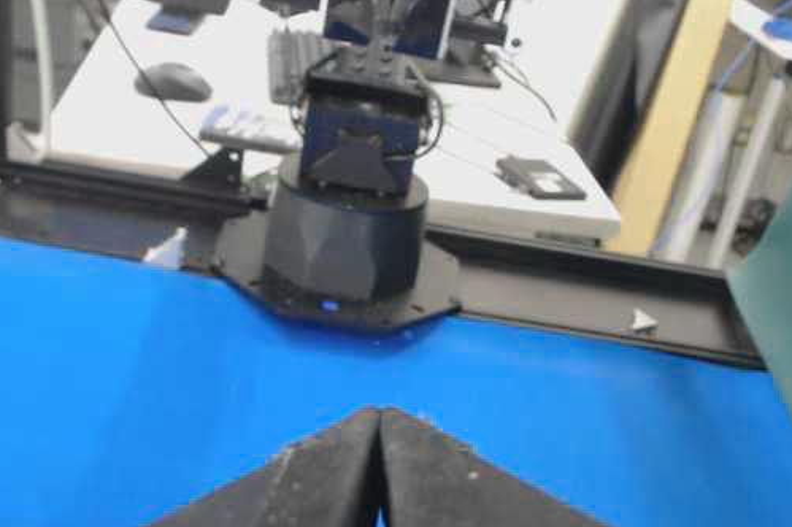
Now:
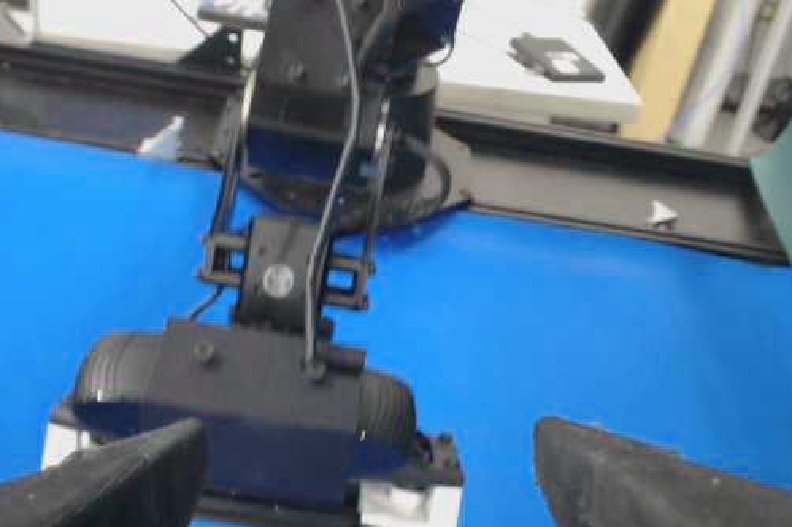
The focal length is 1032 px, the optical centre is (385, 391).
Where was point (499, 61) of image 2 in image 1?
[485, 180]
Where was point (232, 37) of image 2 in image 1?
[233, 156]
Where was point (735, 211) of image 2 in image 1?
[713, 321]
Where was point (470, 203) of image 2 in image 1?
[459, 310]
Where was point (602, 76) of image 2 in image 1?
[584, 195]
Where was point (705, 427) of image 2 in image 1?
[688, 523]
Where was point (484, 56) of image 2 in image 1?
[471, 175]
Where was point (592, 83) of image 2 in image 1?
[575, 201]
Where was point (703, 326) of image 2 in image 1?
[684, 427]
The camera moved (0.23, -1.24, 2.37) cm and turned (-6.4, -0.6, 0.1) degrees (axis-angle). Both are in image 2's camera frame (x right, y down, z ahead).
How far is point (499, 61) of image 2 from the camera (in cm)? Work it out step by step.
Same point in image 1: (485, 180)
Lens distortion: small
Without the rotation = (485, 180) rotated by (6.4, 0.6, -0.1) degrees = (499, 56)
Parallax in y = 56 - 61 = -5 px, too small to triangulate
Depth by eye ≈ 120.4 cm
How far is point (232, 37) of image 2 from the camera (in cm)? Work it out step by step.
Same point in image 1: (233, 156)
Lens distortion: small
Without the rotation = (233, 156) rotated by (6.4, 0.6, -0.1) degrees = (239, 32)
Parallax in x = 239 - 232 = 7 px, too small to triangulate
Depth by eye ≈ 91.9 cm
